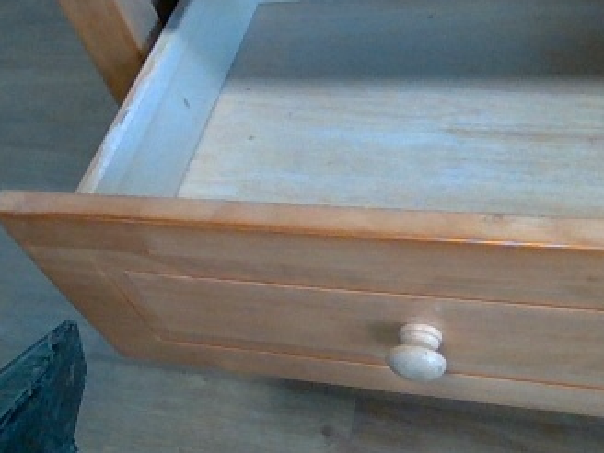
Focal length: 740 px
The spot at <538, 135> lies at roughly 41.2 cm from the camera.
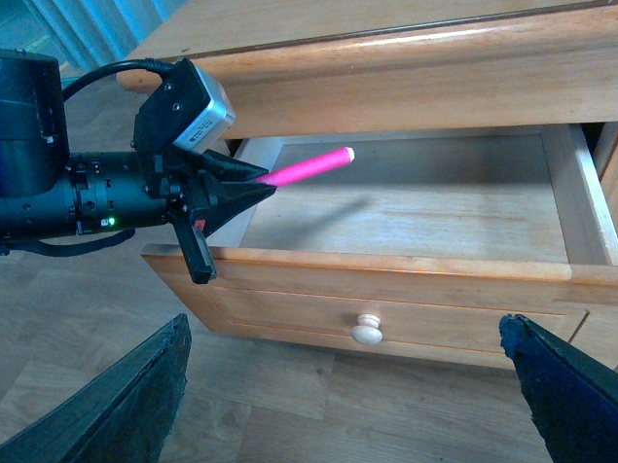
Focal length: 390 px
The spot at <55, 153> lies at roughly 22.8 cm from the camera.
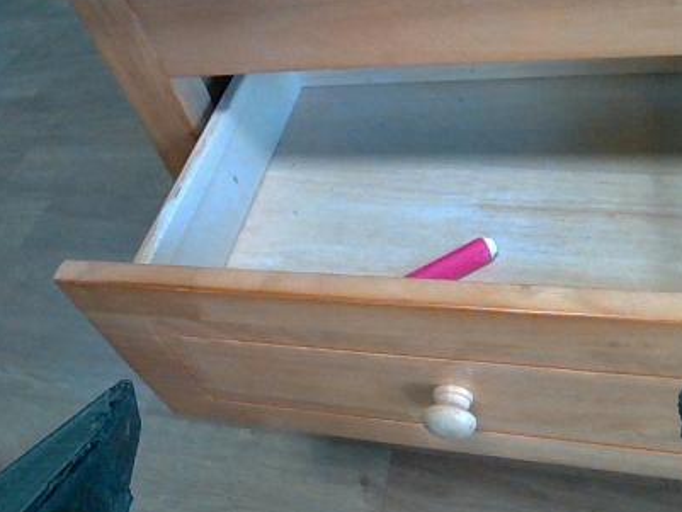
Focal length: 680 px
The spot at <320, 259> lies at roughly 43.2 cm from the camera.
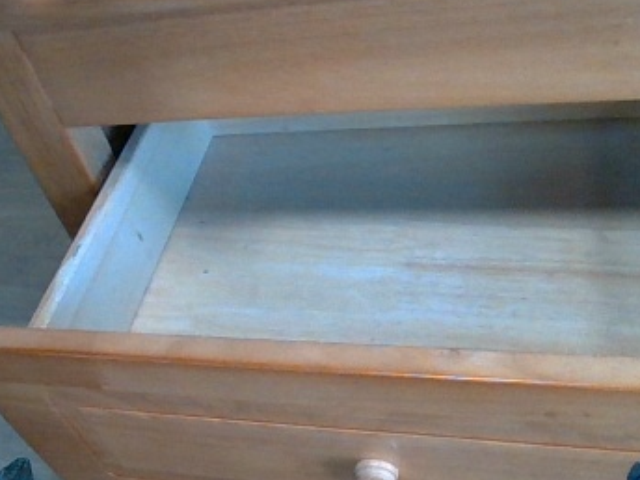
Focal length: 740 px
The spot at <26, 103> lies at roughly 40.5 cm from the camera.
